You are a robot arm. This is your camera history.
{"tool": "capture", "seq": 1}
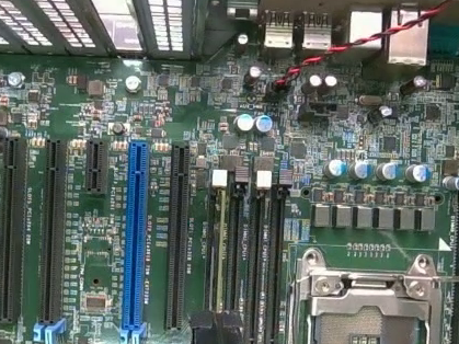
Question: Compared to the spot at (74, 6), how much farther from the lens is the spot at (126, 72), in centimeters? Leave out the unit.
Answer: 6.1

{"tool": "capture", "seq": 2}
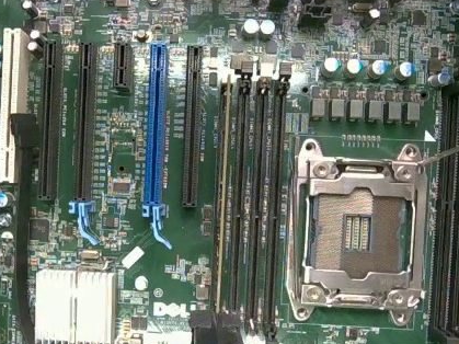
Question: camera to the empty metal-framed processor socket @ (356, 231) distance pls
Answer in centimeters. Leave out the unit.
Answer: 25.1

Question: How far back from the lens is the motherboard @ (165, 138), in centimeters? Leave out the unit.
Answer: 24.7

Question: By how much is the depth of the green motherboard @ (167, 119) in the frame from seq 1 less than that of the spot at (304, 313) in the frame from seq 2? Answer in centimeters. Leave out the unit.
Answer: 3.5

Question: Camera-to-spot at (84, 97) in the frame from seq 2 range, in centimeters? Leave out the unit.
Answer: 23.8

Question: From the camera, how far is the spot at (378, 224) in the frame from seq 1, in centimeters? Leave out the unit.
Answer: 21.6

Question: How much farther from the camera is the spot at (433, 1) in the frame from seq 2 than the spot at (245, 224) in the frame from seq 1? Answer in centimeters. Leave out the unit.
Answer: 4.4

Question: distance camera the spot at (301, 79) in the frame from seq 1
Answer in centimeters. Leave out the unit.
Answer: 22.2

